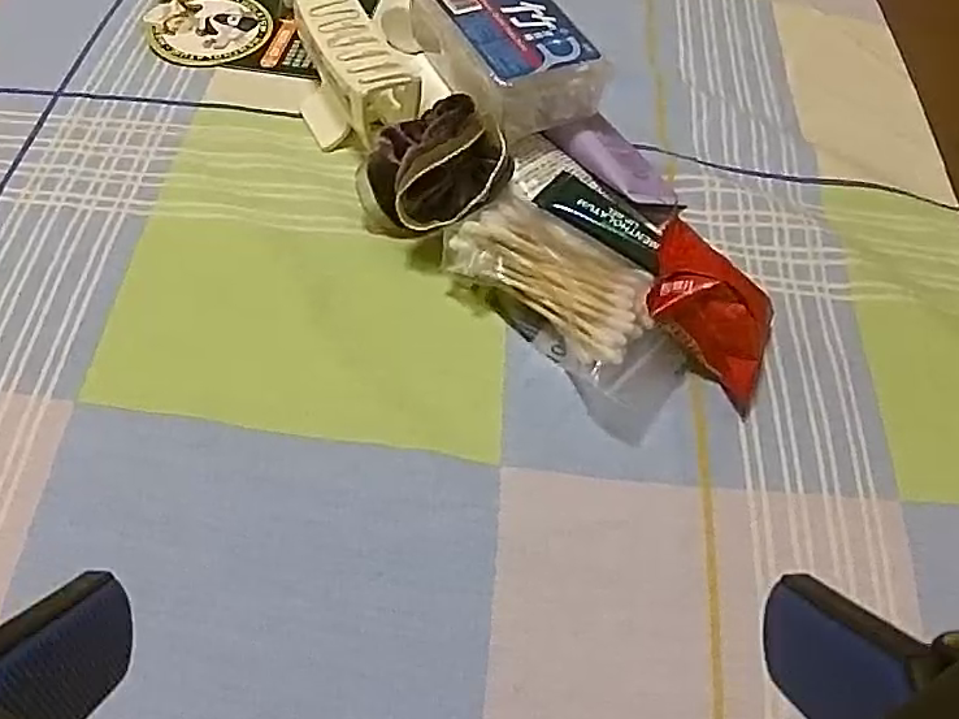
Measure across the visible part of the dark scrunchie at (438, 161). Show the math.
True size ≈ 5.5 cm
Edges: (371, 201), (500, 134)
Apparent size = √((500 - 371)² + (201 - 134)²) = 145 px
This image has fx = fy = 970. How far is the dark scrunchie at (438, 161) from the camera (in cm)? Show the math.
Distance from the camera = focal length × true size / apparent size = 970 × 5.5 / 145 = 36.8 cm
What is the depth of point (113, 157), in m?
0.391
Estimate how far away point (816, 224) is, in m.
0.397
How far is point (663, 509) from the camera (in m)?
0.304
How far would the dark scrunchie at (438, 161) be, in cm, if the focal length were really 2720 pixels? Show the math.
Distance from the camera = focal length × true size / apparent size = 2720 × 5.5 / 145 = 103.2 cm
